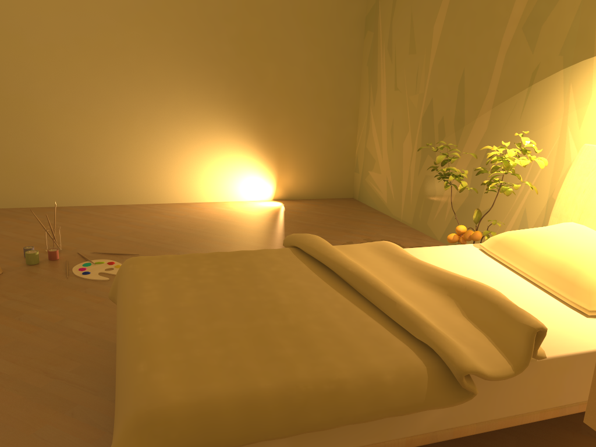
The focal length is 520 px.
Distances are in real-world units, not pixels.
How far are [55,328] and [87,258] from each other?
3.14 feet

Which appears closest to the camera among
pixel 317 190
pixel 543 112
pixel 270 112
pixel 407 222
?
pixel 543 112

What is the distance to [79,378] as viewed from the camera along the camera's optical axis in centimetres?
198

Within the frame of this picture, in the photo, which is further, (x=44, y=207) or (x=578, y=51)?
(x=44, y=207)

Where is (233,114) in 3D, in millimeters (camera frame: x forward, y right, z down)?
(4860, -606, -1028)

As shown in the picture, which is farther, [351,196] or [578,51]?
[351,196]

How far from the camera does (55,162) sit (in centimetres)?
447

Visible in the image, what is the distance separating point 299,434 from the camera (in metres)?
1.19

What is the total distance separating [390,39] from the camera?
15.1 ft

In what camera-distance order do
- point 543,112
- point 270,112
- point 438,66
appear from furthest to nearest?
1. point 270,112
2. point 438,66
3. point 543,112

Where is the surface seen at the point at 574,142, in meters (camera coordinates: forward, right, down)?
(2.79, 1.49, -0.44)

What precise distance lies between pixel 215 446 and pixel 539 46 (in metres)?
2.87

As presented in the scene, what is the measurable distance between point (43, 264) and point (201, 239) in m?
1.07

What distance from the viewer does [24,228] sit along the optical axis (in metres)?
3.88

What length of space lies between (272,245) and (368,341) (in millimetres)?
2303

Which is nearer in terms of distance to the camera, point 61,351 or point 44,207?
point 61,351

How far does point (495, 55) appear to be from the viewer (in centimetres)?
334

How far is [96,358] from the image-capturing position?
212 cm

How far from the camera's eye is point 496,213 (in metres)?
3.39

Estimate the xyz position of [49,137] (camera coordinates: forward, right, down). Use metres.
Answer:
(4.41, -2.12, -0.74)

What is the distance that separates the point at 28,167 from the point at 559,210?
4.07 metres

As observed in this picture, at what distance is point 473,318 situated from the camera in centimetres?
162

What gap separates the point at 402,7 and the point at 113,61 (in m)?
2.50
